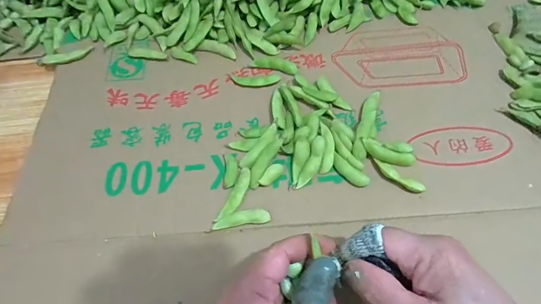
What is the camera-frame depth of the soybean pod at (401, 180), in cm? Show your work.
Opposite edges: (372, 159), (426, 190)
Actual size across the view ~ 5.5 cm
Apparent size = sqrt((426 - 372)**2 + (190 - 159)**2) = 62 px
Focal length ~ 350 px
Depth = focal length * actual size / apparent size = 350 * 5.5 / 62 = 31.0 cm
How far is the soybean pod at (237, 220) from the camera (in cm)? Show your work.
Opposite edges: (213, 224), (270, 216)
Actual size across the view ~ 4.9 cm
Apparent size = sqrt((270 - 213)**2 + (224 - 216)**2) = 58 px
Depth = focal length * actual size / apparent size = 350 * 4.9 / 58 = 29.6 cm
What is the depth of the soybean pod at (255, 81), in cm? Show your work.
Opposite edges: (232, 80), (280, 77)
Actual size across the view ~ 5.2 cm
Apparent size = sqrt((280 - 232)**2 + (80 - 77)**2) = 48 px
Depth = focal length * actual size / apparent size = 350 * 5.2 / 48 = 37.9 cm
